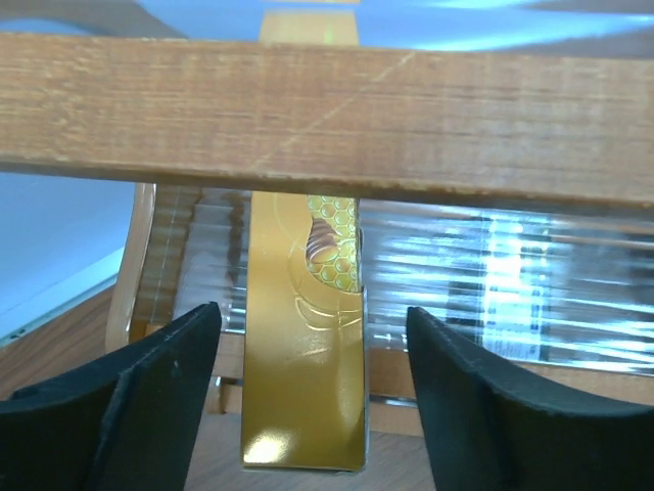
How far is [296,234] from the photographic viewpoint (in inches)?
5.39

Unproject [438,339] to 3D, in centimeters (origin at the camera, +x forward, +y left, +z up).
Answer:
(10.7, -2.8, -2.4)

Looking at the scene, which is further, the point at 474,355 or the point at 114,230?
the point at 114,230

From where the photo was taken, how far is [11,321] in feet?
1.167

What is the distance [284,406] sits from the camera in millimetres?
125

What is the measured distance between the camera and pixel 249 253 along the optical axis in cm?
13.6

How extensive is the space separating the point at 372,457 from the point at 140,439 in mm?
263

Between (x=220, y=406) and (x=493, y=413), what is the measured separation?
0.264 metres

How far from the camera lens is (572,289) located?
0.247 m

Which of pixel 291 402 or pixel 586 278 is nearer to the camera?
pixel 291 402

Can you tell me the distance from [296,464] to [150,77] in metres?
0.112

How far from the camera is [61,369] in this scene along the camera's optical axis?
0.339 metres

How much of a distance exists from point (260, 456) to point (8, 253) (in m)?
0.301

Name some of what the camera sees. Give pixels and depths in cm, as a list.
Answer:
- shelved orange carton (304, 377): 12.6 cm

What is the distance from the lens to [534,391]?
0.238 feet

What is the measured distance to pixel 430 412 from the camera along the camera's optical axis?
112 millimetres

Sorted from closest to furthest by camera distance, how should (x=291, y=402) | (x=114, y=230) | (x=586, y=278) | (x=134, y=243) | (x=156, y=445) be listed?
(x=156, y=445) < (x=291, y=402) < (x=134, y=243) < (x=586, y=278) < (x=114, y=230)

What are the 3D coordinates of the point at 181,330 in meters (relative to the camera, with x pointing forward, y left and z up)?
(0.112, 0.043, -0.023)
